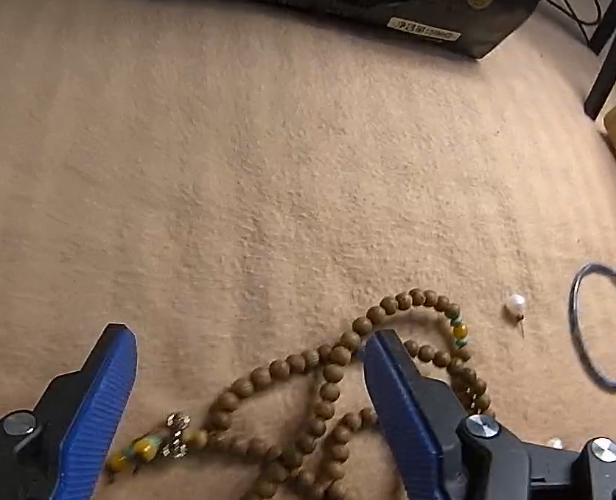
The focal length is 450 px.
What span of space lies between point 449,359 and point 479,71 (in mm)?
180

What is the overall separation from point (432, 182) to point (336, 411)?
109mm

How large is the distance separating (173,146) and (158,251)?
4.3cm

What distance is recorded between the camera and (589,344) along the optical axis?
0.645ft

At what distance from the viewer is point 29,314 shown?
125 millimetres

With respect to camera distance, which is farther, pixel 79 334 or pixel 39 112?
pixel 39 112

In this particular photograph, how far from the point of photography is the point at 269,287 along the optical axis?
156mm

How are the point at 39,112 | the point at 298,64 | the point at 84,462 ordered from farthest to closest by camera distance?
1. the point at 298,64
2. the point at 39,112
3. the point at 84,462

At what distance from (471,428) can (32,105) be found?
0.183 m

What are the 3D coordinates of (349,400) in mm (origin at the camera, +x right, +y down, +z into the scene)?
(15, 52, 151)

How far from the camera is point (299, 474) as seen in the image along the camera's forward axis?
133mm

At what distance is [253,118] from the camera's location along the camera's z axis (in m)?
0.181

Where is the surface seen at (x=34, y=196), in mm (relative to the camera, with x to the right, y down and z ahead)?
(-96, -18, 139)

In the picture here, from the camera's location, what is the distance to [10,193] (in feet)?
0.445

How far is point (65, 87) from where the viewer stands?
15.8 cm

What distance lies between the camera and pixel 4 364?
116 millimetres

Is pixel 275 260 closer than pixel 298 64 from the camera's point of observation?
Yes

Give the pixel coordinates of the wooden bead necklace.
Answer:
(318, 455)
